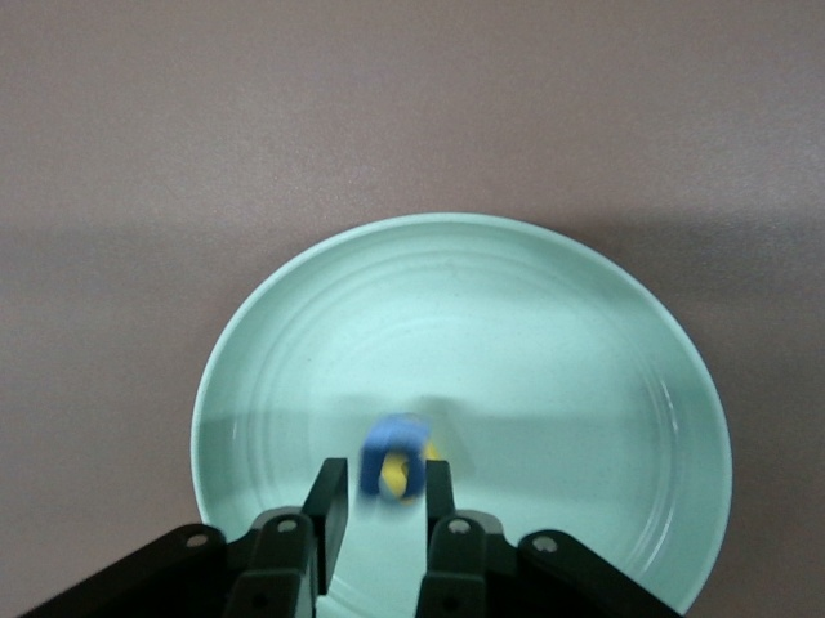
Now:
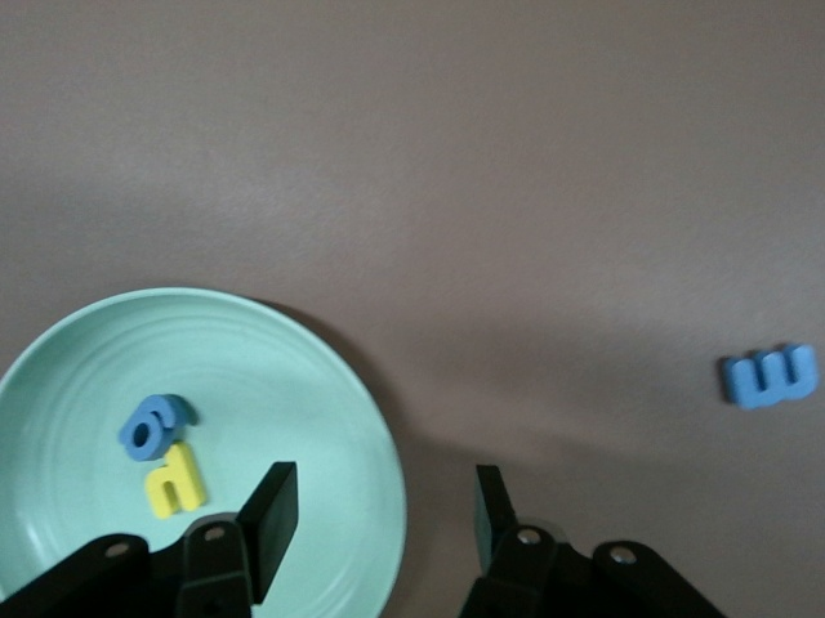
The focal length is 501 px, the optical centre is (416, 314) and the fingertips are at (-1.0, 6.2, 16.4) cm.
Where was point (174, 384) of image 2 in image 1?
[380, 348]
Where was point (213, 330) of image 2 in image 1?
[411, 272]
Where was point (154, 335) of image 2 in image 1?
[343, 296]
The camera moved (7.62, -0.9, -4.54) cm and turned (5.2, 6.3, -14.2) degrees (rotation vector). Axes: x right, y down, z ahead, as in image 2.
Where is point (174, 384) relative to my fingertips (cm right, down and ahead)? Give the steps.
Same point in image 1: (380, 348)
Lens distortion: small
With the camera's turn undone = (380, 348) rotated by (-5.2, -6.3, 14.2) degrees = (311, 377)
Disparity in x = 311 - 174 = 137 px
Pixels from centre = 311 - 416 = -105 px
Depth = (focal length * move right - pixels from centre * move ahead) / disparity = (501 * 7.62 - (-105) * (-4.54)) / 137 = (3817.62 - 476.7) / 137 = 3340.92 / 137 = 24.4 cm
Right of the camera = (x - centre x) * depth / focal length = (174 - 416) * 24.4 / 501 = -11.8 cm
Down from the camera = (y - centre y) * depth / focal length = (384 - 314) * 24.4 / 501 = 3.4 cm
Offset = (right, down, depth) - fingertips = (-11.8, 3.4, 24.4) - (-1.0, 6.2, 16.4) = (-10.8, -2.8, 8.0) cm
If I closed now, would that point be between the fingertips? no
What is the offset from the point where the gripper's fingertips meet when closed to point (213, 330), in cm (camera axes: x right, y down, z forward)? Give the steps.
Same point in image 1: (411, 272)
Lens distortion: small
With the camera's turn undone = (411, 272) rotated by (-5.2, -6.3, 14.2) degrees = (361, 310)
Disparity in x = 361 - 213 = 148 px
Pixels from centre = 361 - 416 = -55 px
Depth = (focal length * move right - pixels from centre * move ahead) / disparity = (501 * 7.62 - (-55) * (-4.54)) / 148 = (3817.62 - 249.7) / 148 = 3567.92 / 148 = 24.1 cm
Right of the camera = (x - centre x) * depth / focal length = (213 - 416) * 24.1 / 501 = -9.8 cm
Down from the camera = (y - centre y) * depth / focal length = (330 - 314) * 24.1 / 501 = 0.8 cm
Offset = (right, down, depth) - fingertips = (-9.8, 0.8, 24.1) - (-1.0, 6.2, 16.4) = (-8.8, -5.4, 7.7) cm
If I closed now, would that point be between the fingertips? no
